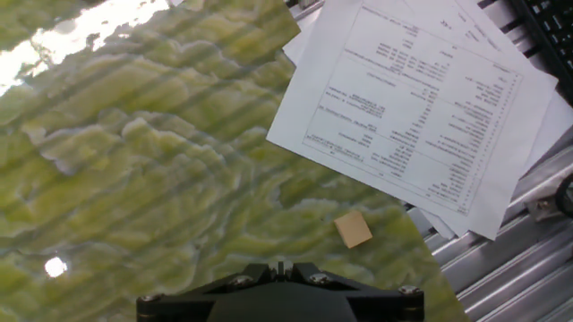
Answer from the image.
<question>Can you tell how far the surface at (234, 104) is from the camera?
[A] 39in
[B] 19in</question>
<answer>[B]</answer>
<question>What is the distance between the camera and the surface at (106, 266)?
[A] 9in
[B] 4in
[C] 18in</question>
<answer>[C]</answer>
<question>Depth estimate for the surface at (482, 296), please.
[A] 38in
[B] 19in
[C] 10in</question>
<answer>[B]</answer>
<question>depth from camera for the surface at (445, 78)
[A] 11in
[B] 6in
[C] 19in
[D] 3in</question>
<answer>[C]</answer>
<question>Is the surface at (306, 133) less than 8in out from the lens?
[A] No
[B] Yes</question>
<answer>[A]</answer>
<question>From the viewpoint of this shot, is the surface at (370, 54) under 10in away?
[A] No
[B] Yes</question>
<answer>[A]</answer>
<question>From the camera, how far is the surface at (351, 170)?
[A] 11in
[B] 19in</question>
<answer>[B]</answer>
